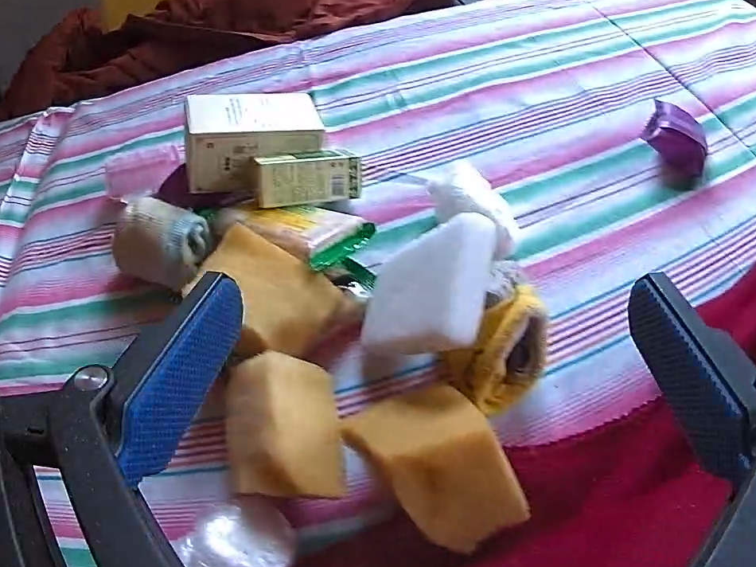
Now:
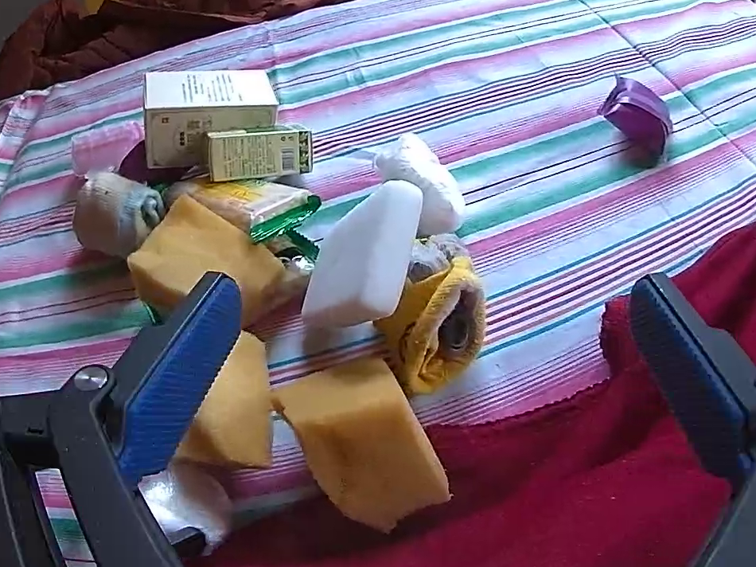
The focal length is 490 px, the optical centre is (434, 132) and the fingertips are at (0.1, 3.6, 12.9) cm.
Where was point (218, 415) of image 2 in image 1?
[287, 448]
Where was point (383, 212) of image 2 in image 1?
[460, 245]
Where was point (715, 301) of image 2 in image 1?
out of view
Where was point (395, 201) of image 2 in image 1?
[470, 233]
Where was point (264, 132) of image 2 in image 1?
[313, 158]
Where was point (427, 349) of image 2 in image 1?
[495, 374]
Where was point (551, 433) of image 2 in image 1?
[610, 450]
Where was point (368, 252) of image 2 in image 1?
[448, 286]
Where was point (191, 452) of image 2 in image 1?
[261, 486]
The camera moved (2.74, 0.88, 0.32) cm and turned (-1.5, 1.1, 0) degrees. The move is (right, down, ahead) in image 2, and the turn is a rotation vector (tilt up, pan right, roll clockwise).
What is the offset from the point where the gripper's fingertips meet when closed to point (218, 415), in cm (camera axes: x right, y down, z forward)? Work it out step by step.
Same point in image 1: (287, 448)
Lens distortion: too large to triangulate
Depth ≈ 15.6 cm
Right of the camera ≈ -8.5 cm
Down from the camera ≈ 11.2 cm
From the fingertips = (right, down, depth) - fingertips = (-8.5, 11.2, 15.6) - (0.1, 3.6, 12.9) = (-8.6, 7.6, 2.7) cm
Would closing now pinch that exact spot? no
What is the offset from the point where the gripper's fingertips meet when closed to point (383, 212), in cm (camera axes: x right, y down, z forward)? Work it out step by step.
Same point in image 1: (460, 245)
Lens distortion: small
With the camera's turn undone = (460, 245) rotated by (1.5, -1.1, 0) degrees = (450, 231)
Parallax in x = 450 - 383 = 67 px
Pixels from centre = 450 - 434 = 16 px
Depth = (focal length · move right - pixels from centre · move ahead) / parallax = (490 · 2.74 - 16 · 0.32) / 67 = (1342.6 - 5.12) / 67 = 1337.48 / 67 = 20.0 cm
Right of the camera = (x - centre x) · depth / focal length = (383 - 434) · 20.0 / 490 = -2.1 cm
Down from the camera = (y - centre y) · depth / focal length = (212 - 132) · 20.0 / 490 = 3.3 cm
From the fingertips = (right, down, depth) - fingertips = (-2.1, 3.3, 20.0) - (0.1, 3.6, 12.9) = (-2.2, -0.3, 7.1) cm
Would closing now pinch that exact spot? no
